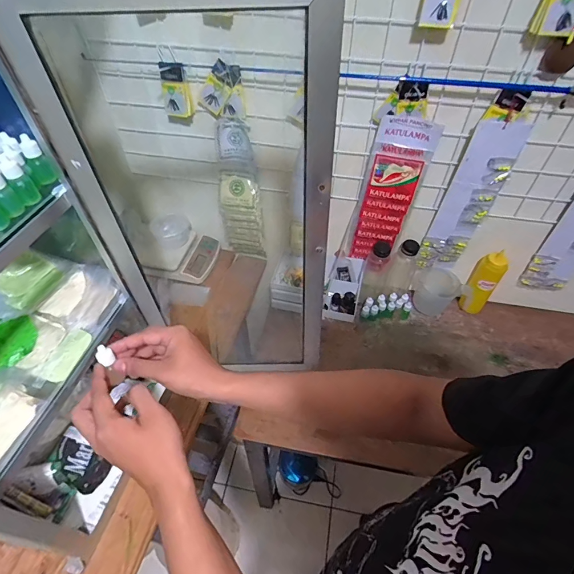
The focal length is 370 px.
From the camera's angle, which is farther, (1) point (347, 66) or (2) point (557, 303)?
(2) point (557, 303)

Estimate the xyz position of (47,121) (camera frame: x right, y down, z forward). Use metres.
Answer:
(-0.237, -0.164, 0.365)

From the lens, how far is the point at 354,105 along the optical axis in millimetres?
713

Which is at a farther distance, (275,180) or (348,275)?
(348,275)

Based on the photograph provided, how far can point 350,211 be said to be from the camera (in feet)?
2.94

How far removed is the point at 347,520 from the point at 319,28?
4.850 ft

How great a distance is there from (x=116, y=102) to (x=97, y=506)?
2.536ft

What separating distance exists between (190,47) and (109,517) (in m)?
0.83

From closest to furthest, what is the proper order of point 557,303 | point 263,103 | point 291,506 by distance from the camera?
point 263,103 < point 557,303 < point 291,506

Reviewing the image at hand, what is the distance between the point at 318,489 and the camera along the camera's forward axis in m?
1.36

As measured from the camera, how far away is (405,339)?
948 mm

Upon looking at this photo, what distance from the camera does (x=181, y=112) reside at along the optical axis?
75.3 cm

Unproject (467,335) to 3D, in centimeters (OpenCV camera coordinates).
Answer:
(46.2, 12.5, 95.0)

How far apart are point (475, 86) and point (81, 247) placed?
703mm

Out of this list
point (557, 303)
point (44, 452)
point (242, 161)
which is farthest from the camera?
point (557, 303)

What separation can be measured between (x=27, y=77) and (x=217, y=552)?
478 millimetres

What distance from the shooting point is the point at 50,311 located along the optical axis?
1.793ft

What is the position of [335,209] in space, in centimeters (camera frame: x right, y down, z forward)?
(11.9, -18.9, 90.3)

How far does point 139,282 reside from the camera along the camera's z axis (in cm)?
54.1

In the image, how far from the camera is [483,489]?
0.29 metres

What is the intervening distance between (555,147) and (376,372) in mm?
572

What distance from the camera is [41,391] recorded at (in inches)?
19.54

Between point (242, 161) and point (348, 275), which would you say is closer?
point (242, 161)
